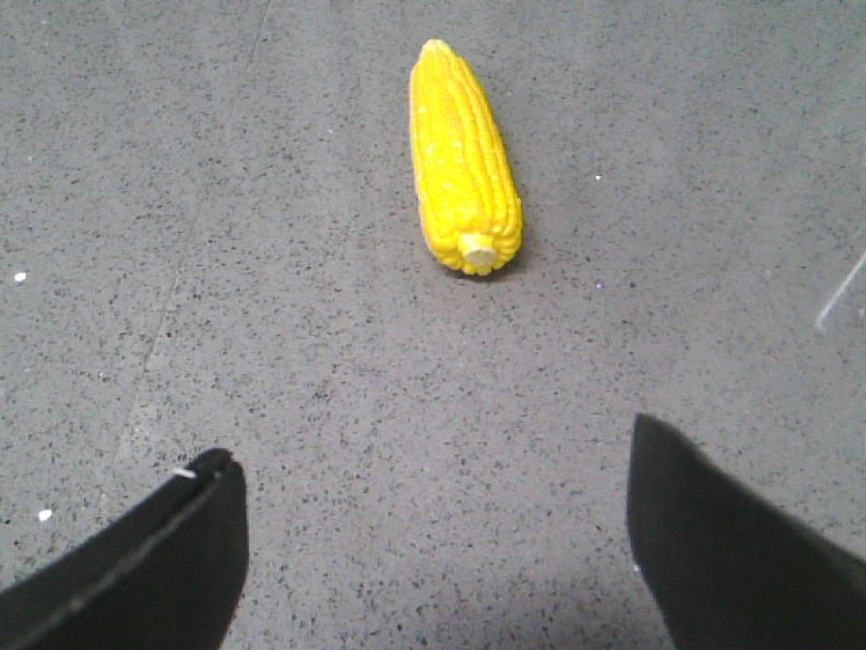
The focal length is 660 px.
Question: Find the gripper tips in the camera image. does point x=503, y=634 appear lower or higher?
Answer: lower

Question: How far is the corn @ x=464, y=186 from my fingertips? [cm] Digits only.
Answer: 22.4

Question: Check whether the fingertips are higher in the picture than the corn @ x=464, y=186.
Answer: no

